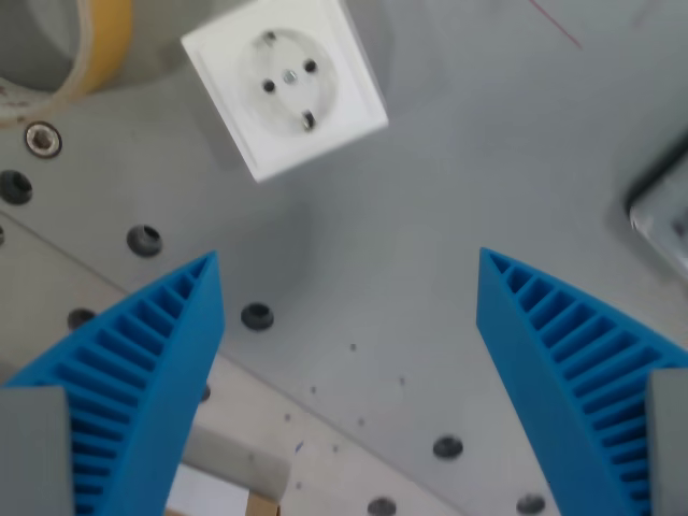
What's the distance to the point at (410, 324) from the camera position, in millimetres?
355

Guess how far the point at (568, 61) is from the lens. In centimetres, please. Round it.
30

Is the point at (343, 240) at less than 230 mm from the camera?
No

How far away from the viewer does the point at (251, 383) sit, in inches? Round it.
15

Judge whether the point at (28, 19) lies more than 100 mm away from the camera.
Yes

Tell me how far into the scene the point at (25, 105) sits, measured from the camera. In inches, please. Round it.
11

